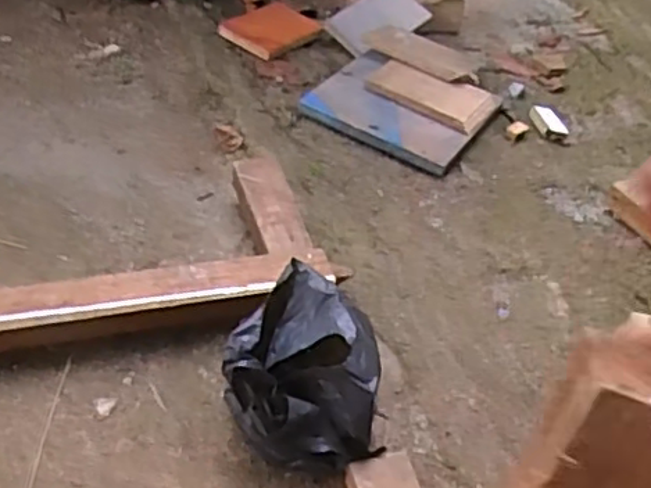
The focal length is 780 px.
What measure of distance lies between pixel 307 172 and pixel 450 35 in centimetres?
54.3

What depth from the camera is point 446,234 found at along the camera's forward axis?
1062mm

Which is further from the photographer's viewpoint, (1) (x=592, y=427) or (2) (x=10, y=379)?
(2) (x=10, y=379)

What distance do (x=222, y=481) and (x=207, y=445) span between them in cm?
4.5

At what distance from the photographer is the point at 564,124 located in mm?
1283

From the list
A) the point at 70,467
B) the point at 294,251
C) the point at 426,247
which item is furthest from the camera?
the point at 426,247

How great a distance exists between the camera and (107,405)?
79.7cm

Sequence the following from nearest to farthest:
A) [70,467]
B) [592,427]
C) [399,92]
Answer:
[592,427], [70,467], [399,92]

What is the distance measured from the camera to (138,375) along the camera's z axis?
83.1cm

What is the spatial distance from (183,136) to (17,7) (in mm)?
464

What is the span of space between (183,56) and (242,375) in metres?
0.765

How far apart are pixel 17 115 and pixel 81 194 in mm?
222

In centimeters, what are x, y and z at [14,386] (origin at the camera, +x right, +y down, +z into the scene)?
(-32.6, 14.9, 80.2)

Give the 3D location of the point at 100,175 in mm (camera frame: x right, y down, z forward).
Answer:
(-314, -96, 1086)

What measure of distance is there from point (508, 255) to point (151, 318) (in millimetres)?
479

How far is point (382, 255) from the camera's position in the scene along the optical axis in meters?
1.008

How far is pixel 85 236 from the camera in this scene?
0.989 meters

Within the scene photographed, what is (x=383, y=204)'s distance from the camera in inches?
42.92

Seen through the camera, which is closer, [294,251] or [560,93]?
[294,251]

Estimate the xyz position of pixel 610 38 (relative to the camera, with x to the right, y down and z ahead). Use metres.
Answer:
(0.539, -0.390, 1.527)

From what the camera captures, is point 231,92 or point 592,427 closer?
point 592,427

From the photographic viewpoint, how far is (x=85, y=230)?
994mm

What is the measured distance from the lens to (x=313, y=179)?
1099mm
